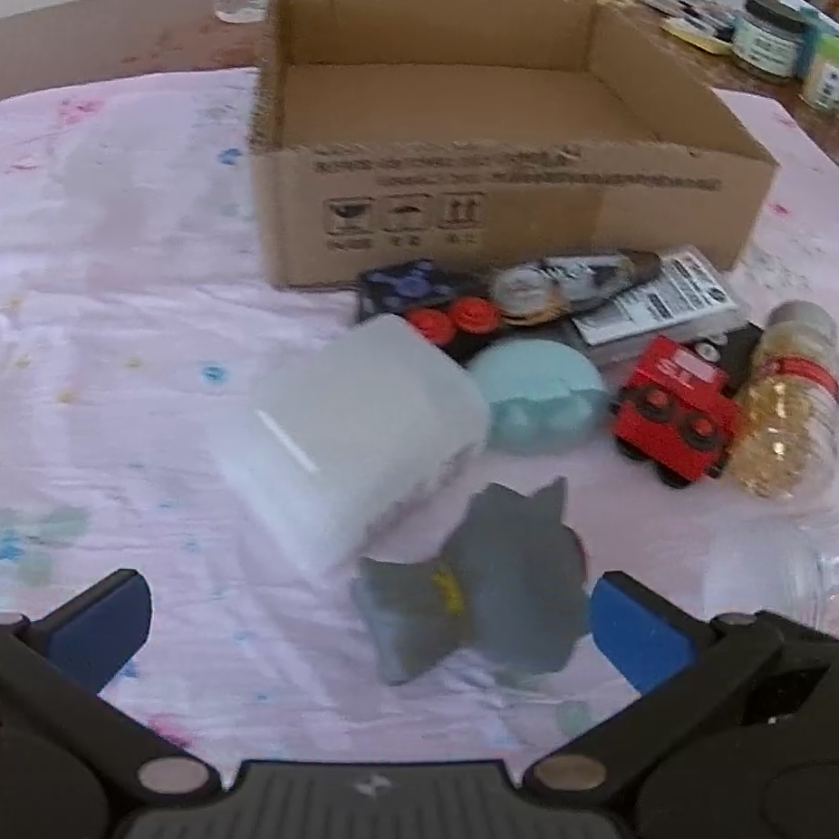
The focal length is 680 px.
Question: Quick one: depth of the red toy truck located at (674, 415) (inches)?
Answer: The red toy truck located at (674, 415) sits about 9.5 in away.

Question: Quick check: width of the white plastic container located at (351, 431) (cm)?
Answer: Around 8.6 cm, I'd say.

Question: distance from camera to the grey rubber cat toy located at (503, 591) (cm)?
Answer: The grey rubber cat toy located at (503, 591) sits about 18.6 cm away.

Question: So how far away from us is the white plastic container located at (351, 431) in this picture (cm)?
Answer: 21.8 cm from the camera.

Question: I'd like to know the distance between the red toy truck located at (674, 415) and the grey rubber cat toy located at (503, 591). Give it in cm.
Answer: 10.8 cm

